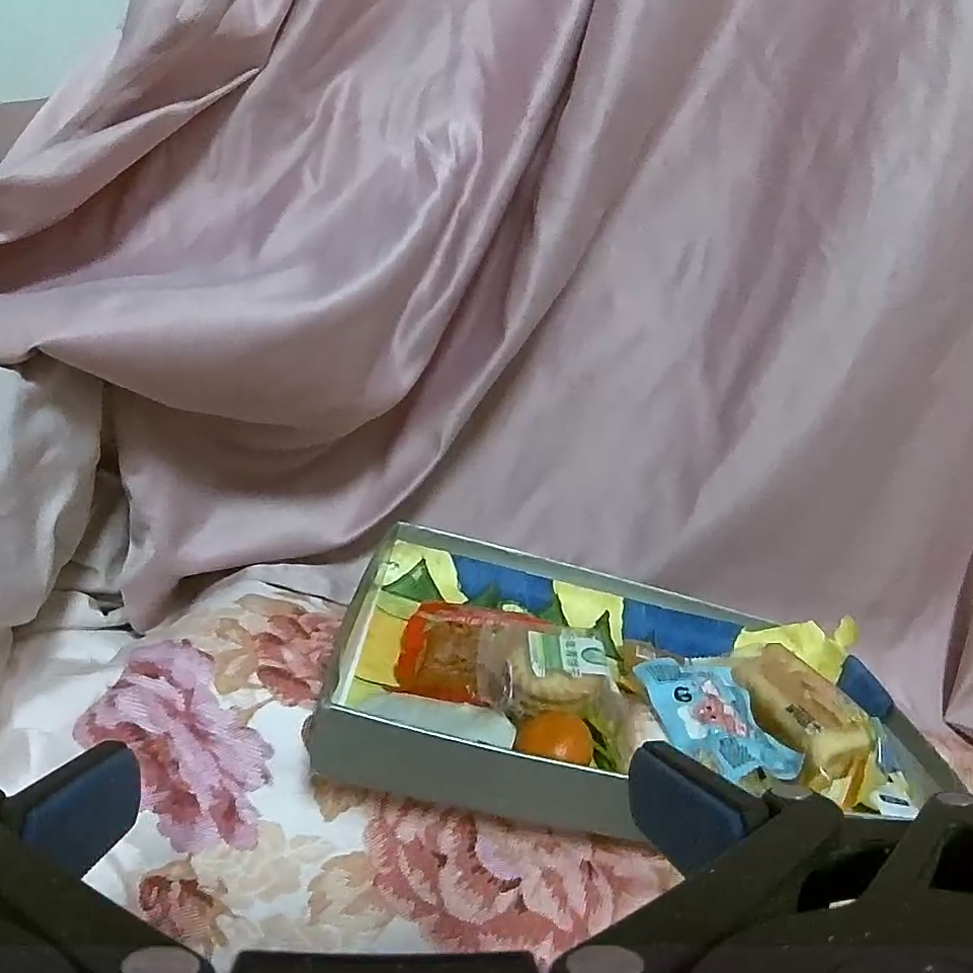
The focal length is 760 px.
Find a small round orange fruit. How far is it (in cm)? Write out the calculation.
Pixel: (556, 737)
Edges: (518, 728), (593, 742)
Span in pixels = sqrt((593 - 518)**2 + (742 - 728)**2) = 76 px
Actual span ~ 3.4 cm
Depth = focal length * actual span / span in pixels = 760 * 3.4 / 76 = 34.0 cm
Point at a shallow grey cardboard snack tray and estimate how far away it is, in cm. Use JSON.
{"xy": [458, 781], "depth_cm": 29.5}
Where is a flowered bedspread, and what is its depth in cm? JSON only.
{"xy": [194, 760], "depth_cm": 34.3}
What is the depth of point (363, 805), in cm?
34.2
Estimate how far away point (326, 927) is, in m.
0.305
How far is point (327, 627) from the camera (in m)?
0.429
